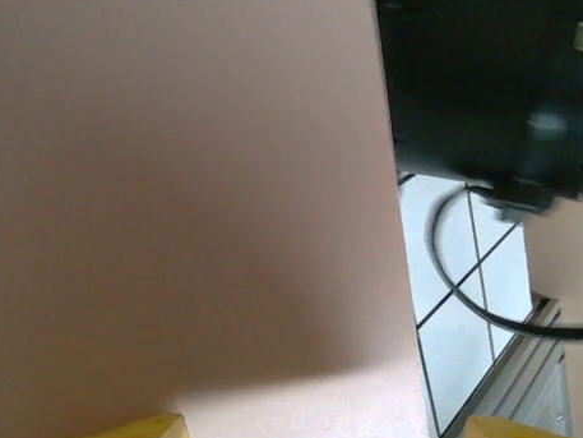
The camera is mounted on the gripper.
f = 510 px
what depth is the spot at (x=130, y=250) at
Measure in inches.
4 inches
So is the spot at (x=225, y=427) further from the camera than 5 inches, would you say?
no
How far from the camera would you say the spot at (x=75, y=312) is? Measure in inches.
3 inches
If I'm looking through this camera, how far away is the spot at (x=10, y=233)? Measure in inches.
3 inches
